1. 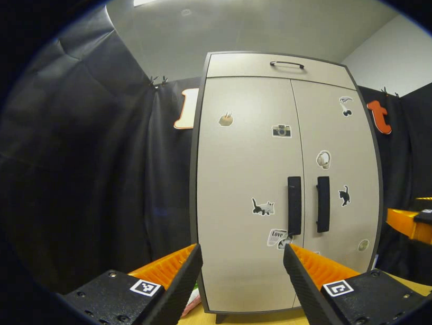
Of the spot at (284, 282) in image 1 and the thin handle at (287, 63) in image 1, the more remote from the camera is the thin handle at (287, 63) in image 1.
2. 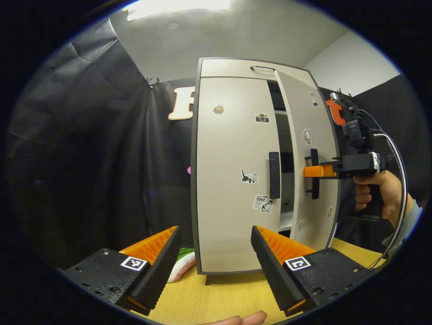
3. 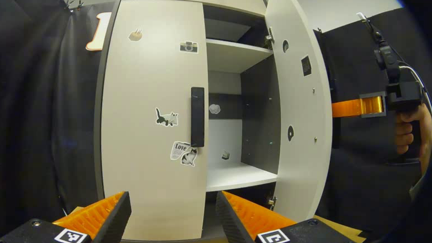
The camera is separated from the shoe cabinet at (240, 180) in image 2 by 394 mm.
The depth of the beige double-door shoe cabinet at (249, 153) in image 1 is 378 mm.
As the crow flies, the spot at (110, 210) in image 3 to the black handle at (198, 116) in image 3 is 293 mm.
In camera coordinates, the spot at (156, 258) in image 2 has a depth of 75 mm.
